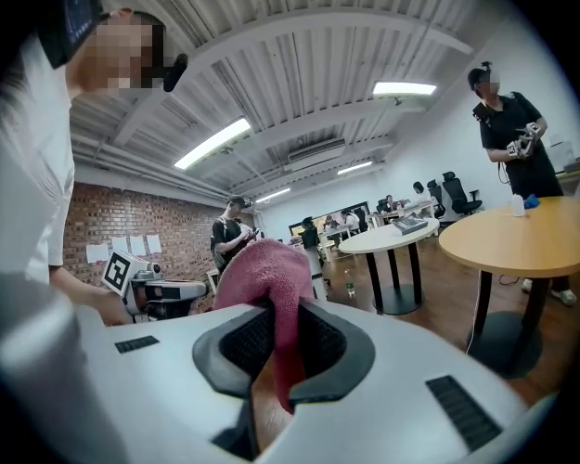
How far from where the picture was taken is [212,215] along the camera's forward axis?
3.47 meters

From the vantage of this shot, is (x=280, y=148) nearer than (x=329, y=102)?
No

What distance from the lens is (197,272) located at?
243.3 centimetres

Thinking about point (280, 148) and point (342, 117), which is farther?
point (280, 148)

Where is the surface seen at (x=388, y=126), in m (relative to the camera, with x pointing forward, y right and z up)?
(2.915, 2.808, 2.970)

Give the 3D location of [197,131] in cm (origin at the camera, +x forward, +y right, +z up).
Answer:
(168.8, -148.2, 160.8)

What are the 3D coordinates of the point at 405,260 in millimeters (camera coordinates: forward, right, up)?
(1999, 1974, -494)

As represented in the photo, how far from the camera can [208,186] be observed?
282.4 cm

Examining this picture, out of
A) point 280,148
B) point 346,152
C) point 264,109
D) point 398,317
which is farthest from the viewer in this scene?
point 346,152

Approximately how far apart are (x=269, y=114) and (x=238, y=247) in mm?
2215

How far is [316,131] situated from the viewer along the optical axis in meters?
2.72

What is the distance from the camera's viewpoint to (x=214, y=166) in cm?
244.2

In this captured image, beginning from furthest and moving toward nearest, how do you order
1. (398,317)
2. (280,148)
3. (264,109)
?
(280,148), (264,109), (398,317)

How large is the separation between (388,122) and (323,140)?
1.93 m

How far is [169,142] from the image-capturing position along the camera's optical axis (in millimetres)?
1588

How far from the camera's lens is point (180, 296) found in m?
0.18

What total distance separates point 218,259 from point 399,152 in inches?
208.59

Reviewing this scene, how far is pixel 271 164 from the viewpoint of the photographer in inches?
143.15

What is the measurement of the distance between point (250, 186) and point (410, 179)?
4895mm

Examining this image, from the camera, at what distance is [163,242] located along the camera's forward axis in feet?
6.20

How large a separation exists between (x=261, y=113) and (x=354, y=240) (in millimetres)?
2383

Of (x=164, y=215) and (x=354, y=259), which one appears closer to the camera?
(x=164, y=215)

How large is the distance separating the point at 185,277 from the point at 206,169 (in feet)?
7.05
